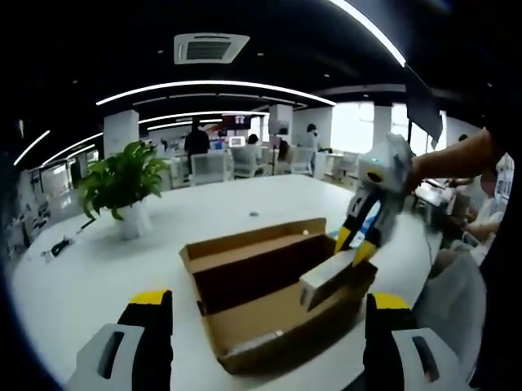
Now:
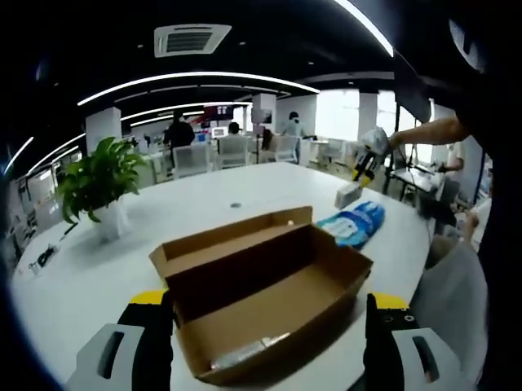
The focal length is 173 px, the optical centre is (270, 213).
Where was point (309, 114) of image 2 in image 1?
[325, 126]
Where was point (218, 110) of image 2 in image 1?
[236, 119]
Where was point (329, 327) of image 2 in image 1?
[336, 326]
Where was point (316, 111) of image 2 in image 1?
[331, 123]
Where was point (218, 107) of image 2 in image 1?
[236, 117]
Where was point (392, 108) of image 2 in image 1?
[405, 121]
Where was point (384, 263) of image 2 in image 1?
[389, 271]
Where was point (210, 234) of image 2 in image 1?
[231, 238]
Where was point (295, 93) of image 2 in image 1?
[311, 105]
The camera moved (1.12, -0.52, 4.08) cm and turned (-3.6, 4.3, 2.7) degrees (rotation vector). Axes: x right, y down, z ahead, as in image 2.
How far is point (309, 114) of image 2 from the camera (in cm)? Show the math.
Same point in image 1: (325, 126)
Lens distortion: too large to triangulate
Depth ≈ 490.3 cm
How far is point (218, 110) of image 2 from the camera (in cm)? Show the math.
Same point in image 1: (236, 119)
Lens distortion: too large to triangulate
Depth ≈ 276.0 cm
